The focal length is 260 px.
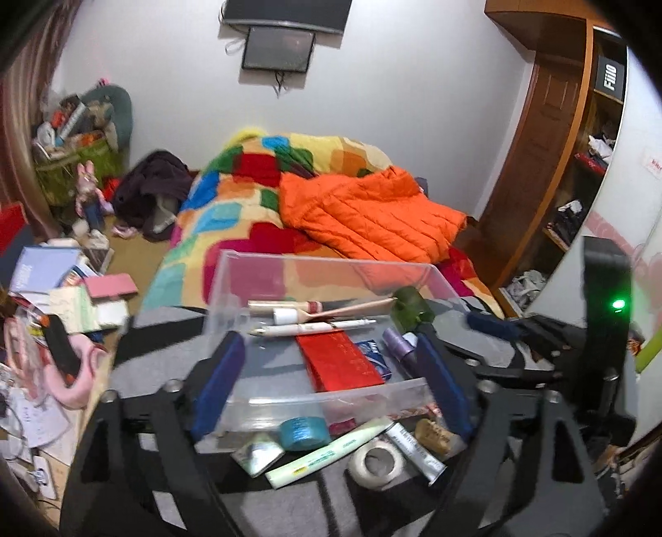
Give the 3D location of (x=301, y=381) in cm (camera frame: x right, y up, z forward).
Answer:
(-2.9, -11.0, 22.7)

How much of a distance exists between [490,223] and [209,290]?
8.230 ft

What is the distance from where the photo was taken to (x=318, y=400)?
0.142m

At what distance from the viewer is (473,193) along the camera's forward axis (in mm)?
2167

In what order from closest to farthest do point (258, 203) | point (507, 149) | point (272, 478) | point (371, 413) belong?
point (272, 478)
point (371, 413)
point (258, 203)
point (507, 149)

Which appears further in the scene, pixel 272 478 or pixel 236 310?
pixel 236 310

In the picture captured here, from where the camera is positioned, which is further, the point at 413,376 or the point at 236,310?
the point at 236,310

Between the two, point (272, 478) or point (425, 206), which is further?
point (425, 206)

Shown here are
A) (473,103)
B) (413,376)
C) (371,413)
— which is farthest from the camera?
(473,103)

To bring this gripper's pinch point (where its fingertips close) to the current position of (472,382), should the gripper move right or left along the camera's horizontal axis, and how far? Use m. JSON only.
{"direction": "right", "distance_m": 0.052}

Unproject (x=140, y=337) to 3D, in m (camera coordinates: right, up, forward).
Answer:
(-0.206, -0.077, 0.209)

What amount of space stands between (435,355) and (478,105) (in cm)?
232.2

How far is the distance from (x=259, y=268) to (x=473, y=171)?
2.391 metres

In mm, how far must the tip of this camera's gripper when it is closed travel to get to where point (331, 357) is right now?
117

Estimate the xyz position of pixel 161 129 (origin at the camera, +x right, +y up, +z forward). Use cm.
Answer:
(-112.4, 91.1, 121.9)

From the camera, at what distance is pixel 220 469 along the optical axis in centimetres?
13.7

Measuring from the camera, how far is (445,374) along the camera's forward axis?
3.33 inches

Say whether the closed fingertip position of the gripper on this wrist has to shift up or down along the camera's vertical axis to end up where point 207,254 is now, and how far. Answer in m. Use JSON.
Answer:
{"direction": "up", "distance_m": 0.059}

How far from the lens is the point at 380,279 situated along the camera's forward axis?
306 millimetres

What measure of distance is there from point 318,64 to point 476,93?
1.294 meters

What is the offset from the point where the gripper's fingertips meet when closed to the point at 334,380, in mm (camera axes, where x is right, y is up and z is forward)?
(3, -64, 74)

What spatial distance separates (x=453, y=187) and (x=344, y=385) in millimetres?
2337

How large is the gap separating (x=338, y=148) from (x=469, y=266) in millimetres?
608

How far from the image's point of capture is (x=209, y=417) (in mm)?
69

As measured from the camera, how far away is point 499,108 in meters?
1.567

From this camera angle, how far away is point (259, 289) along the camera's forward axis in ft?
0.905

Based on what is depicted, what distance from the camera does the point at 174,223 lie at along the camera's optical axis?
75.7cm
